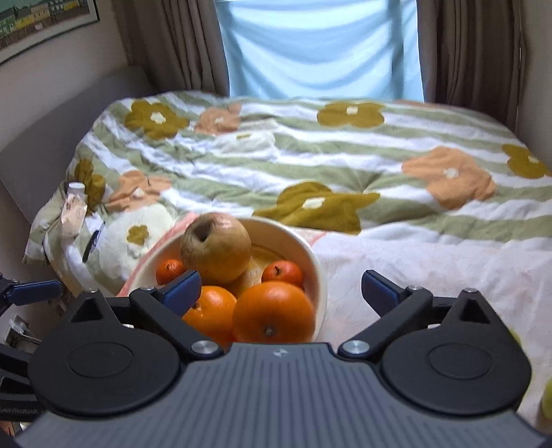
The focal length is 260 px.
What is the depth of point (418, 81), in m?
1.156
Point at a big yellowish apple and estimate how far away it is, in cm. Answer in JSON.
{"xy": [215, 244], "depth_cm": 22.4}
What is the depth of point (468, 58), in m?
0.824
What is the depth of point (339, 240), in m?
0.299
